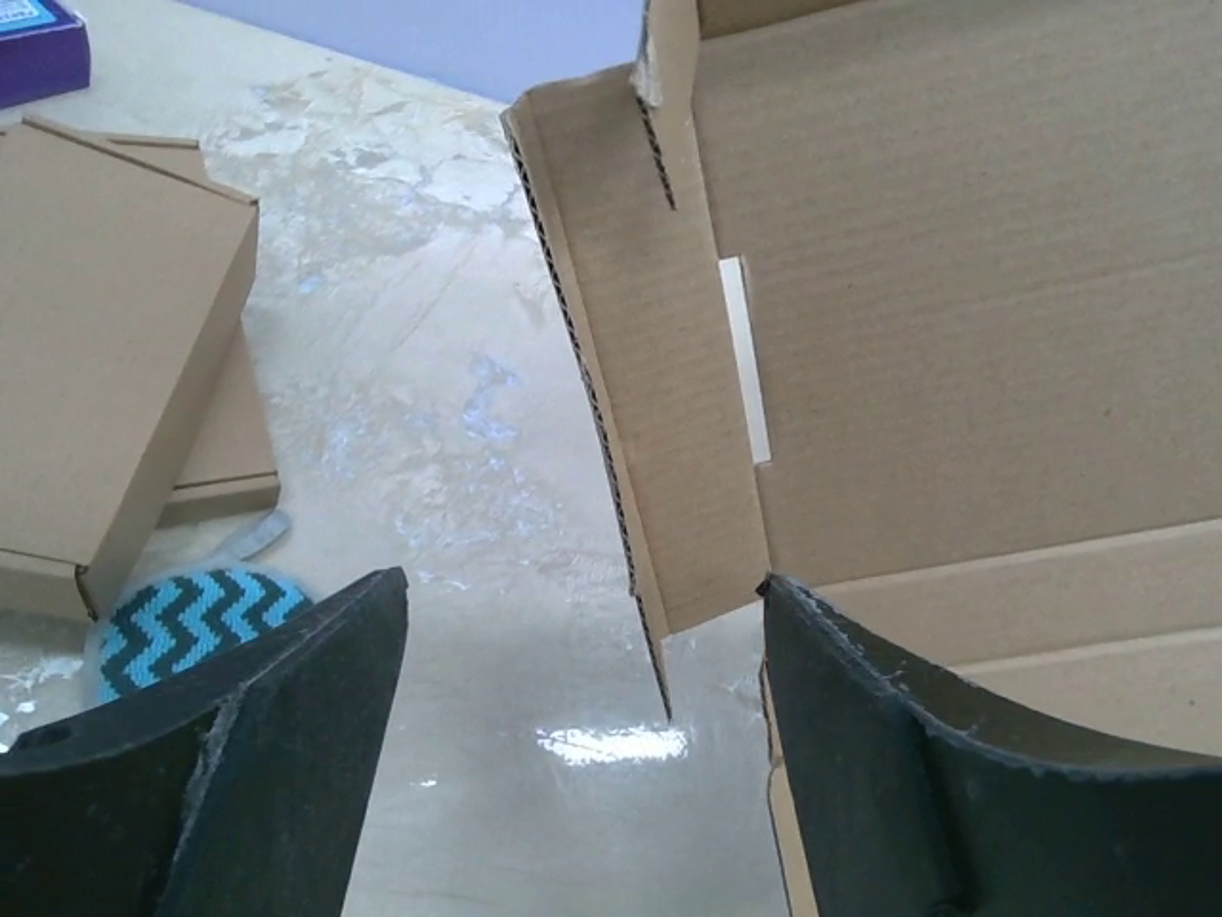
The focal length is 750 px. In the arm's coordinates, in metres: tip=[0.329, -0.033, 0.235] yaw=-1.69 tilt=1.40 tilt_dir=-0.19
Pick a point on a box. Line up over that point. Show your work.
Box: at (107, 237)
Spot straight below the gripper: (393, 762)
Gap right in the picture ≈ -0.151 m
Gap up in the picture ≈ 0.167 m
Picture right, in the arm's axes = (cos(yaw), sin(yaw)) = (cos(-1.69), sin(-1.69)) = (-0.119, -0.993)
Picture up, in the arm's axes = (-sin(yaw), cos(yaw)) = (0.993, -0.119)
Move = gap right × picture right + gap up × picture up = -0.151 × (-0.119, -0.993) + 0.167 × (0.993, -0.119) = (0.184, 0.130) m
Goal = tip + move = (0.329, -0.033) + (0.184, 0.130) = (0.513, 0.097) m
Distance to move = √(0.184² + 0.130²) = 0.225 m
Lined up to begin with (within 0.02 m)? 0.225 ≥ 0.02, so no
